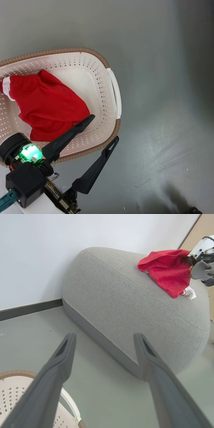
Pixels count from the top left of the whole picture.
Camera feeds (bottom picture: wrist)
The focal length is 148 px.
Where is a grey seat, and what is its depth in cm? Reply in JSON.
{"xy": [125, 300], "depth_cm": 45.6}
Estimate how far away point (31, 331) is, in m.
0.56
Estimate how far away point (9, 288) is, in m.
0.48
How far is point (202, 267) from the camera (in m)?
0.38
